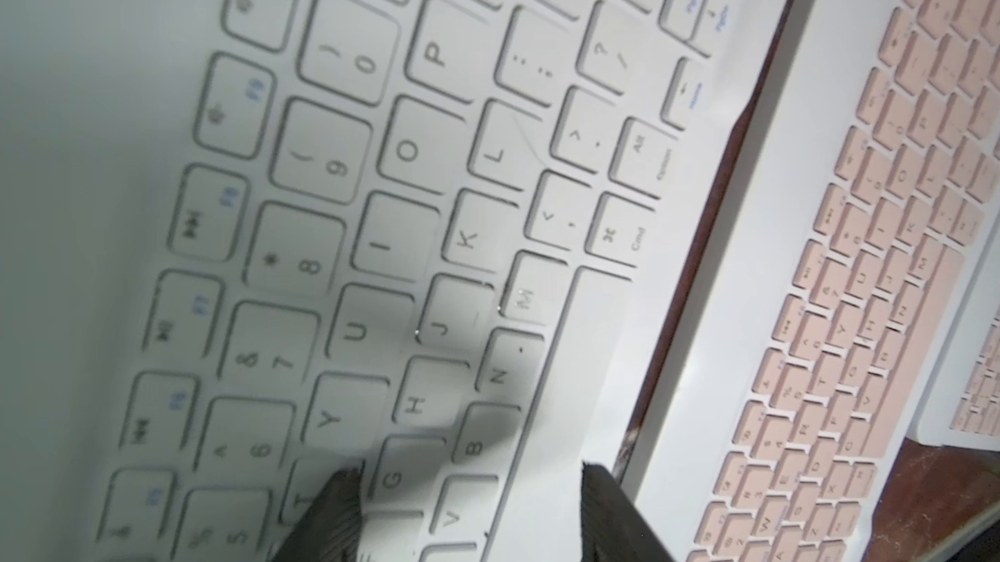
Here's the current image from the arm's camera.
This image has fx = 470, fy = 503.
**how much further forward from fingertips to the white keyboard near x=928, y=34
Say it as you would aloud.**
Seven centimetres

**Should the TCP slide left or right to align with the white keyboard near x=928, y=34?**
Right

